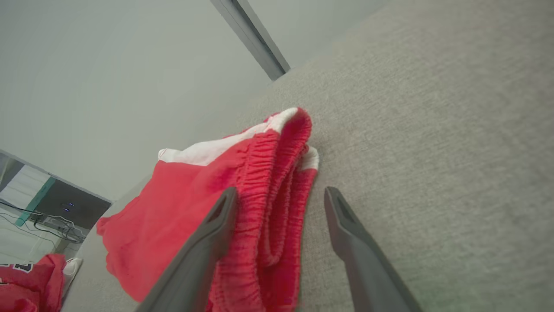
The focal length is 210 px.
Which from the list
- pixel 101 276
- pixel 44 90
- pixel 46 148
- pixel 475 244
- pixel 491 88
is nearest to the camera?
pixel 475 244

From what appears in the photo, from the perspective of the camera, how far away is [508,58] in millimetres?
111

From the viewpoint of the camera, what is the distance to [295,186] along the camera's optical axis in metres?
0.14

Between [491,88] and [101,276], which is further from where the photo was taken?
[101,276]

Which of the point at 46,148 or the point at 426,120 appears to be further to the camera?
the point at 46,148

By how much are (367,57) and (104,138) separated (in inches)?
34.67

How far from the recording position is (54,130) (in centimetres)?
71.3

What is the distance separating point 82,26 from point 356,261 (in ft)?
2.54

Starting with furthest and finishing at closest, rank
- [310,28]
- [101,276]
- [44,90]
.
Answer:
[44,90], [310,28], [101,276]

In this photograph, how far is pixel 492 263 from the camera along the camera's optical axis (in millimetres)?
73

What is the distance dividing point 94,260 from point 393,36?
485 mm

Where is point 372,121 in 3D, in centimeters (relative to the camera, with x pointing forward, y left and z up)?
(14.2, -6.5, 3.4)

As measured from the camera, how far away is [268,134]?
122 millimetres

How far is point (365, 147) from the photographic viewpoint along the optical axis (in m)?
0.13

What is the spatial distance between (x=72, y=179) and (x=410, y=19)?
121.0 cm

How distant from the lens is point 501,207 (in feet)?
0.26

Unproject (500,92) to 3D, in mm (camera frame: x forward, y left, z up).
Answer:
(103, -116, 41)

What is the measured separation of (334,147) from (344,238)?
0.08 m

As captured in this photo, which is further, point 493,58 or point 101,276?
point 101,276

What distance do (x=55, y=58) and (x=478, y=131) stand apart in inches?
34.74

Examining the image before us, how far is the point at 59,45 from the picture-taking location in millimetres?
533

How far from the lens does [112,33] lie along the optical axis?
0.52 metres

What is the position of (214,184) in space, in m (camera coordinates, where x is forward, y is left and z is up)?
(0.140, 0.040, -0.008)
